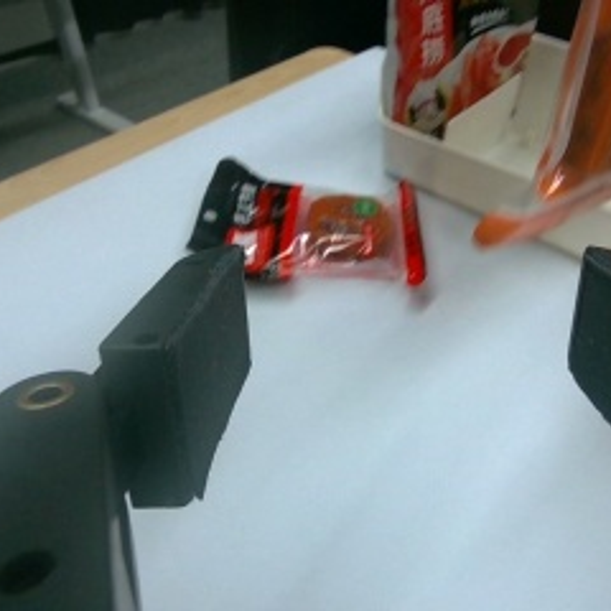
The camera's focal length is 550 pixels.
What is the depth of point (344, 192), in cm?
43.5
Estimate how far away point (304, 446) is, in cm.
27.6
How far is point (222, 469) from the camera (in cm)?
26.4
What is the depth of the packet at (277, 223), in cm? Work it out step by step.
Physical size ≈ 14.9 cm
Opposite edges: (200, 213), (420, 243)
Apparent size = √((420 − 200)² + (243 − 213)²) = 222 px
Distance from the camera = focal length × physical size ÷ apparent size = 550 × 14.9 ÷ 222 = 36.9 cm
